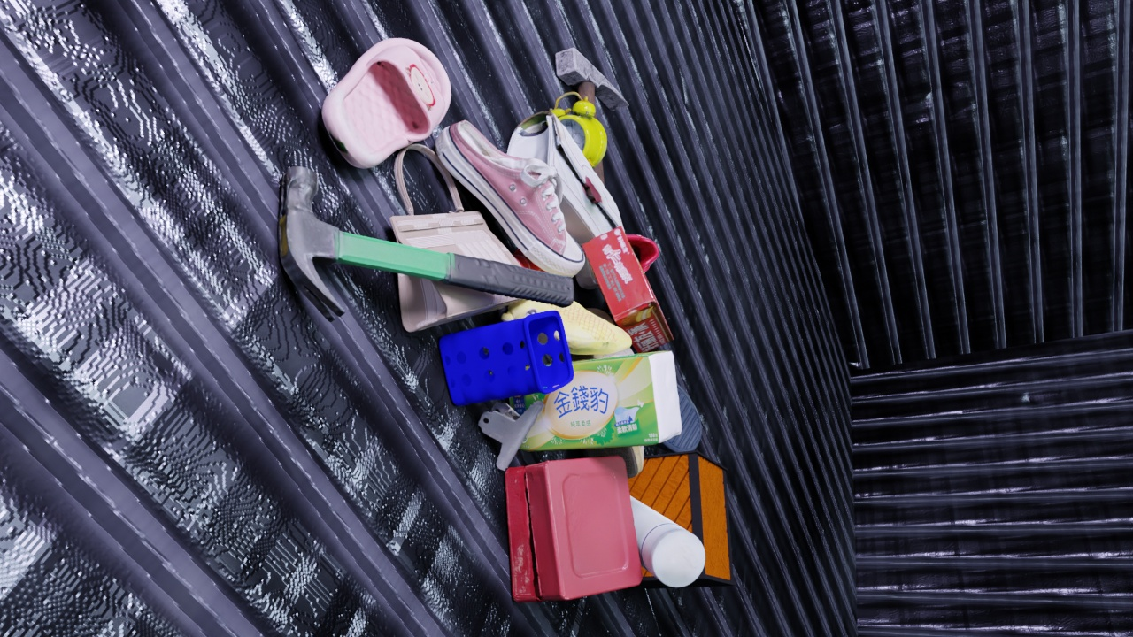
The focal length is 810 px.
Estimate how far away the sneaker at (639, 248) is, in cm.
129.1
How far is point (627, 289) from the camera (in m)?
1.084
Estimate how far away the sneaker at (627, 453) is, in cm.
113.0
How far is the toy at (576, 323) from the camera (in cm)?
98.9
